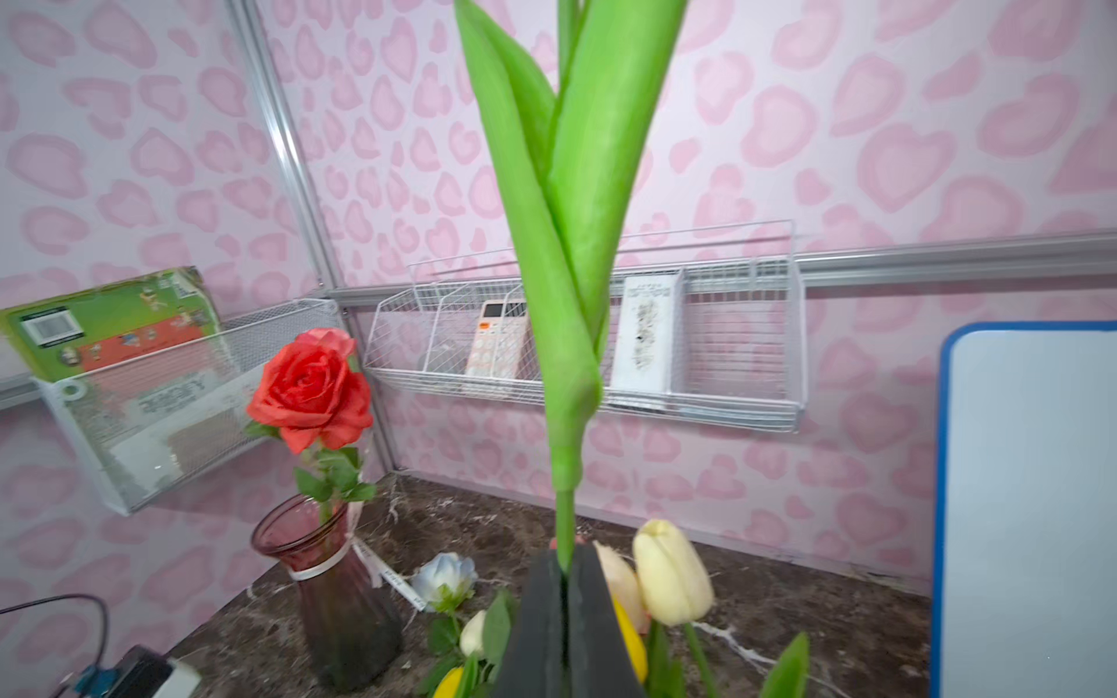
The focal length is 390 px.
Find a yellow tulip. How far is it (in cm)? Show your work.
Position in the image: (676, 590)
Opposite edges: (638, 578), (701, 563)
Span in pixels = sqrt((701 - 638)**2 + (578 - 563)**2) = 65 px
Actual span ~ 3.3 cm
Distance from the camera = focal length * actual span / span in pixels = 390 * 3.3 / 65 = 19.8 cm
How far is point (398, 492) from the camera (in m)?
0.826
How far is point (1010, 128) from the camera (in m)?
0.352
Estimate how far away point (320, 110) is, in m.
0.687
